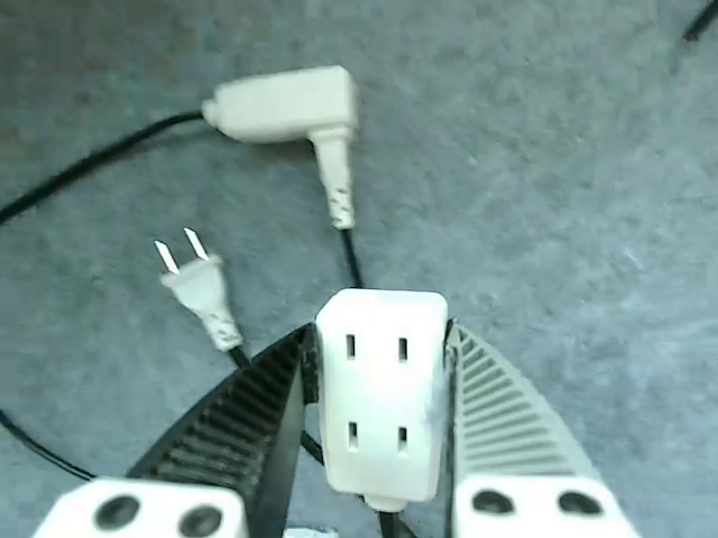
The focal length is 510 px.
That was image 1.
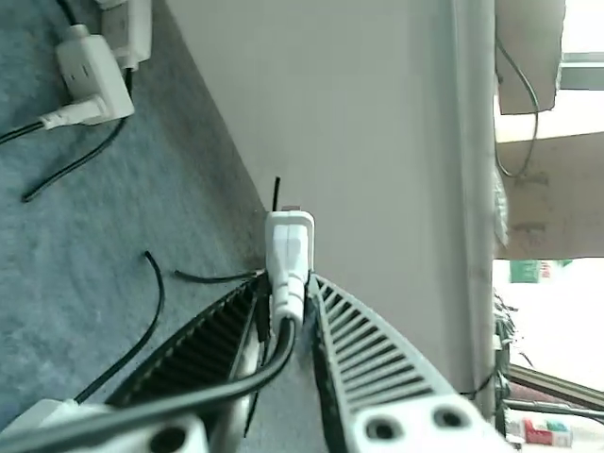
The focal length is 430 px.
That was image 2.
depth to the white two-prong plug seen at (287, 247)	13.3 cm.
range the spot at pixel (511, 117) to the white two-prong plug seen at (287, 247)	44.5 cm.
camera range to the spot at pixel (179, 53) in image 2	40.2 cm.
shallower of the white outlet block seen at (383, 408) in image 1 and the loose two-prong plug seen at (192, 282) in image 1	The white outlet block.
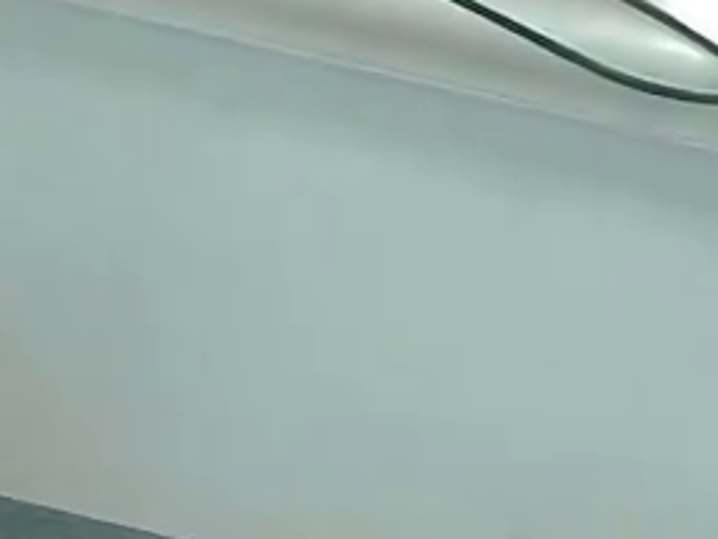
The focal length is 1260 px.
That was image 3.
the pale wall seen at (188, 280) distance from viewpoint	44.6 cm.
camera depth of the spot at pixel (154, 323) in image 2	31.8 cm.
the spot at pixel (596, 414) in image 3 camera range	44.7 cm.
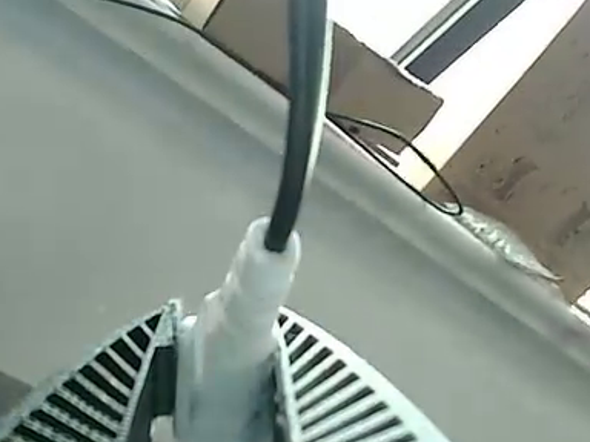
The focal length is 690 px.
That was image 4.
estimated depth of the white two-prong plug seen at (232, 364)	11.5 cm.
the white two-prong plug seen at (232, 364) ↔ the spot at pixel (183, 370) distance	1.0 cm.
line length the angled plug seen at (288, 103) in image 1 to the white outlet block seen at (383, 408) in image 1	11.4 cm.
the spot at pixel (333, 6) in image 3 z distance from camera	35.1 cm.
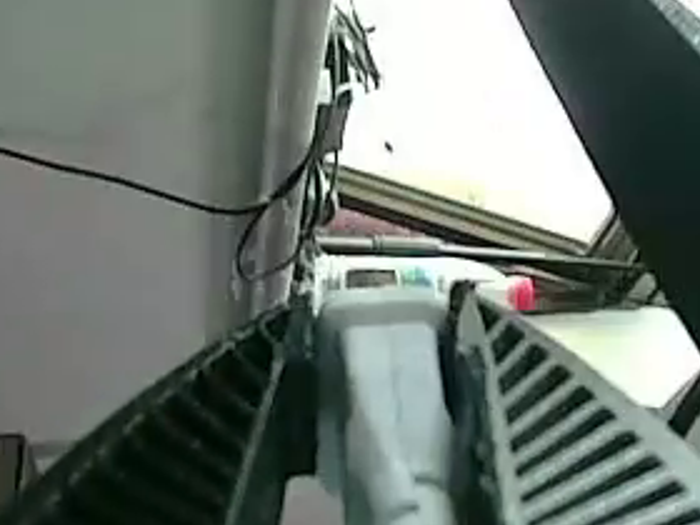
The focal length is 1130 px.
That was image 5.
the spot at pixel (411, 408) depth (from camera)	11.5 cm.
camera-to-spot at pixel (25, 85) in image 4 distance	39.1 cm.
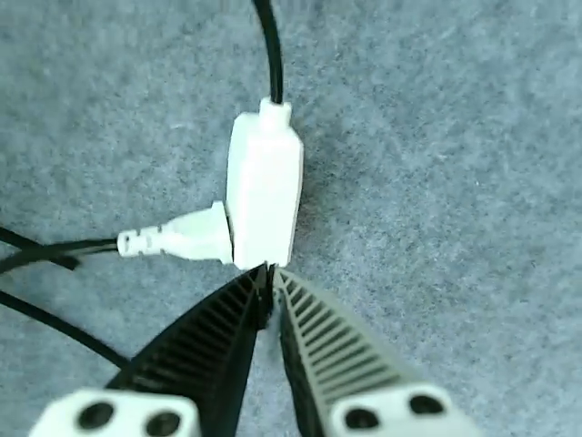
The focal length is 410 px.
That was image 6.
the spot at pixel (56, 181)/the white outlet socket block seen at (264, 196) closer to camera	The white outlet socket block seen at (264, 196).
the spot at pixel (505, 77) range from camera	14.1 cm.
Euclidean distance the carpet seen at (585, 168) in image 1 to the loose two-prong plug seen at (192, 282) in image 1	16.3 cm.
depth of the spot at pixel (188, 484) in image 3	50.8 cm.
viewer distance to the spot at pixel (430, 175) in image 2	46.6 cm.
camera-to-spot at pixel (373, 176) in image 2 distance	48.0 cm.
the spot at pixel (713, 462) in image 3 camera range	44.8 cm.
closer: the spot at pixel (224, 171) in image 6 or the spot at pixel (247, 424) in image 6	The spot at pixel (224, 171) in image 6.
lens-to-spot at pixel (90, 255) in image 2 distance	27.1 cm.
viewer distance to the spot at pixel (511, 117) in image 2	48.4 cm.
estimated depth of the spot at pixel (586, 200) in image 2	49.2 cm.
